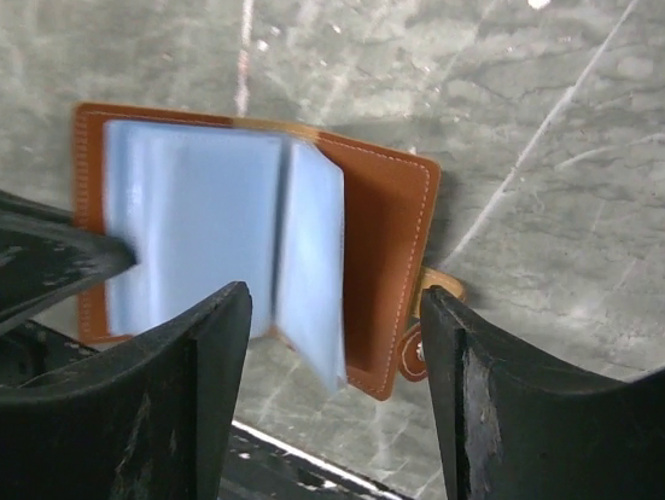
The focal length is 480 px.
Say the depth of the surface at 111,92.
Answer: It's 24.8 cm away.
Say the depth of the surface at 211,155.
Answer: It's 18.7 cm away.
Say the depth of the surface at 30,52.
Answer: It's 26.6 cm away.
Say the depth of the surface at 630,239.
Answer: It's 16.2 cm away.
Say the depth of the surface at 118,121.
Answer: It's 17.8 cm away.
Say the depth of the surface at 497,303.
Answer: It's 18.9 cm away.
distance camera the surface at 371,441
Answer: Looks like 23.4 cm.
